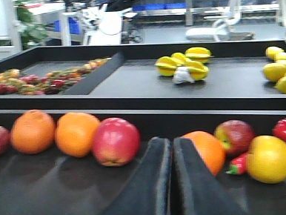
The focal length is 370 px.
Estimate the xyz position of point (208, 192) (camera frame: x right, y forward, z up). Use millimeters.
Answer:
(15, 85, -19)

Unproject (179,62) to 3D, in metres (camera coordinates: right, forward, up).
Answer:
(0.134, 1.345, 0.166)

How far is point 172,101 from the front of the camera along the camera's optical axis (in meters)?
0.927

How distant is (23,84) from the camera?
4.326 ft

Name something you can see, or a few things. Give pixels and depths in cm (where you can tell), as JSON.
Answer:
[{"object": "red apple", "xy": [114, 140], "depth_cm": 72.5}, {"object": "orange", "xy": [205, 150]}]

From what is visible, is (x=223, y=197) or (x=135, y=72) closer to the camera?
(x=223, y=197)

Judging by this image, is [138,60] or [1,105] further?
[138,60]

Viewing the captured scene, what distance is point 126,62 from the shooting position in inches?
64.23

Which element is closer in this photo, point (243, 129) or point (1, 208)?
point (1, 208)

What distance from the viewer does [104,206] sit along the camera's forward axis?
645 millimetres

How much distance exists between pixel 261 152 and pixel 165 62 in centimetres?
77.3

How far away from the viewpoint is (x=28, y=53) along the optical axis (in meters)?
1.673

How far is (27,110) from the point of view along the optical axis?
0.943 metres

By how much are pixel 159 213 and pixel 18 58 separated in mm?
1638

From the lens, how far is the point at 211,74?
1334mm

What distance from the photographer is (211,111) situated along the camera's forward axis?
82.5 centimetres

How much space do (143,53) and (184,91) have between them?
51.9 centimetres

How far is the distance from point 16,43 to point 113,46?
0.425 m
